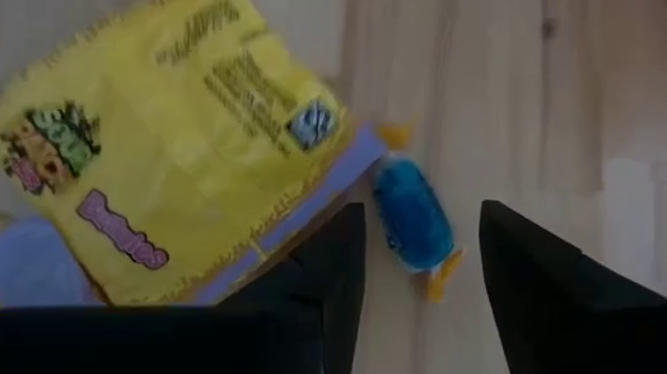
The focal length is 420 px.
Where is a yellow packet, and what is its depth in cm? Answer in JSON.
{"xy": [173, 140], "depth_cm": 10.4}
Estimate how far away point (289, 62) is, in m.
0.116
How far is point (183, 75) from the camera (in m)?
0.108
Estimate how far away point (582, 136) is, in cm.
14.6
